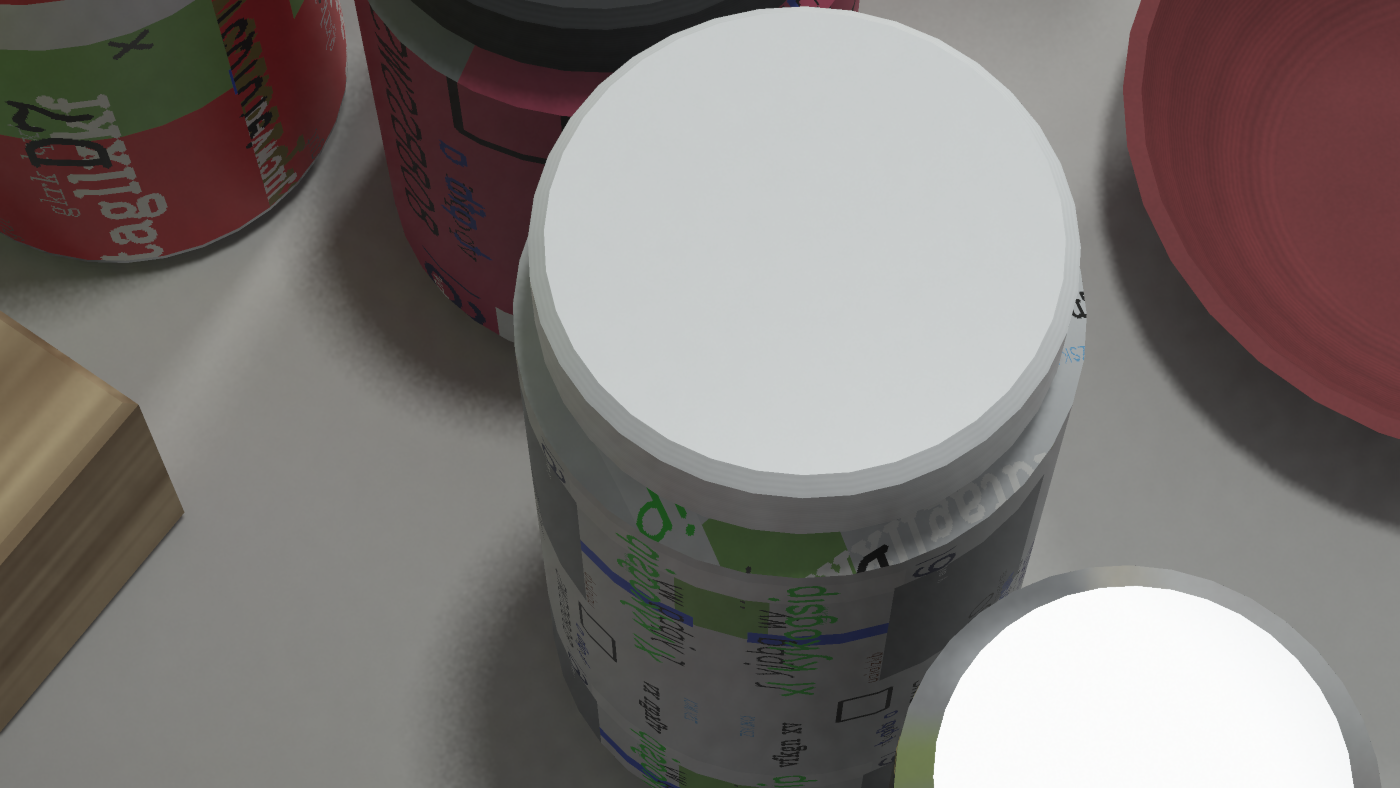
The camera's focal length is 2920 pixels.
Prompt: Checking: how far is the surface at (1086,677) from my camera right now? Reply in plain English.
Response: 0.318 m or so.

Prompt: Estimate the extra distance from the camera to the surface at (1173,335) compared with the surface at (1003,297). Reply in plain English.
Response: 0.143 m.

Prompt: Tell me if the jar located at (789,386) is beyond 0.79 m from the camera. Return a boolean.
Response: false

